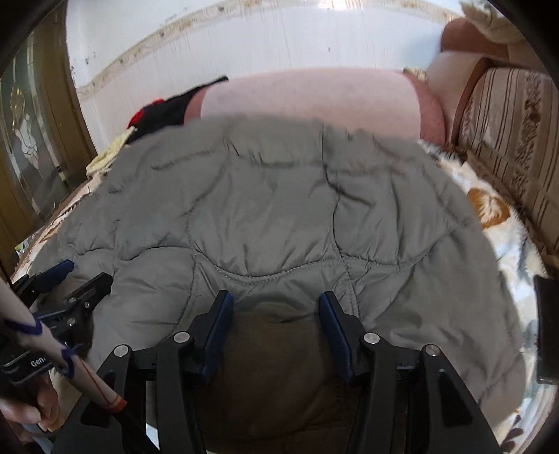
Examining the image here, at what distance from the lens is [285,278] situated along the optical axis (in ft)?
0.387

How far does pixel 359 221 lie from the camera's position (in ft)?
0.415

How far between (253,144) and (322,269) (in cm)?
12.4

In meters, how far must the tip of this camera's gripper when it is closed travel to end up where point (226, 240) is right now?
0.049

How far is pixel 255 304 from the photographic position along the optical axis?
0.116m

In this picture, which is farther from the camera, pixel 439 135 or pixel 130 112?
pixel 130 112

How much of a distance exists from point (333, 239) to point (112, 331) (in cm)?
15.5

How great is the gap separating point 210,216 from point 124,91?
4.018 ft

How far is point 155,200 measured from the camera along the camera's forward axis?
0.157m

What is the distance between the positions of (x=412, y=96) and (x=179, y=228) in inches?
24.62

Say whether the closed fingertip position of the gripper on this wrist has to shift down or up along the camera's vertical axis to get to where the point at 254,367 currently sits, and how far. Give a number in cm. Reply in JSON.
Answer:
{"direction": "down", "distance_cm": 2.8}

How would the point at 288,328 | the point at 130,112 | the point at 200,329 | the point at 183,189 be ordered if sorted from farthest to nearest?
the point at 130,112, the point at 183,189, the point at 288,328, the point at 200,329

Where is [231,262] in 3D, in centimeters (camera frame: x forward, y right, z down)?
(12.6, -2.7, 1.3)

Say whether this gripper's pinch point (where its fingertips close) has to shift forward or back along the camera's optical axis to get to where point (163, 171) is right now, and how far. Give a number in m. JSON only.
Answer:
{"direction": "forward", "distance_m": 0.047}

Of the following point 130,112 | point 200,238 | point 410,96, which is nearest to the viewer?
point 200,238

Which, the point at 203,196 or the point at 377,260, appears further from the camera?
the point at 203,196

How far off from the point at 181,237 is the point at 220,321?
75 millimetres

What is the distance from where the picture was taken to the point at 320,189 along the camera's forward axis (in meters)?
0.145

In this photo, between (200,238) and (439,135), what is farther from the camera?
(439,135)

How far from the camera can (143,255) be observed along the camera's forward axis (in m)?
0.138

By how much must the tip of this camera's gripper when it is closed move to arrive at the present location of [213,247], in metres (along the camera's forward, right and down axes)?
(0.002, -0.040, -0.033)

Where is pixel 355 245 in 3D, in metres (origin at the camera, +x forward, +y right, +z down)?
(0.121, 0.047, 0.003)

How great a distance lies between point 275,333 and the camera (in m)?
0.107

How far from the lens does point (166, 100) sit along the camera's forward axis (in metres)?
0.704

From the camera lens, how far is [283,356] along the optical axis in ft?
0.326

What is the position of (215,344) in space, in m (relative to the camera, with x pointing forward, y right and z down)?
(0.079, -0.025, 0.043)

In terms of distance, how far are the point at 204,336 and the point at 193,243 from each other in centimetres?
7.5
